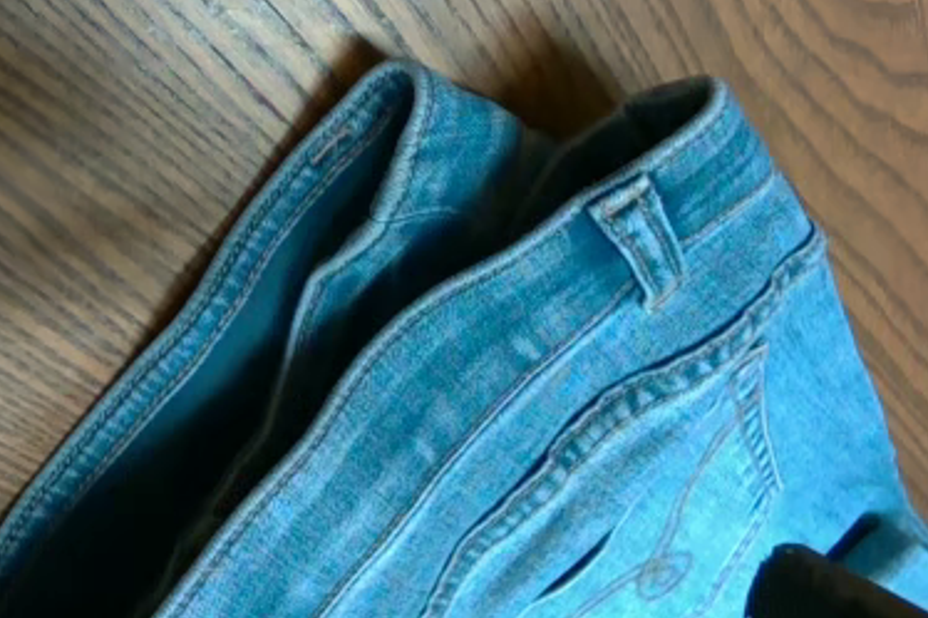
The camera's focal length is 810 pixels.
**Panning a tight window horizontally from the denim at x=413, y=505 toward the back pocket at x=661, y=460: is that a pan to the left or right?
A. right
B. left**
A.

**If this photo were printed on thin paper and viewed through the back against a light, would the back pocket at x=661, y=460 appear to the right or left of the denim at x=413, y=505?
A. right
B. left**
B.

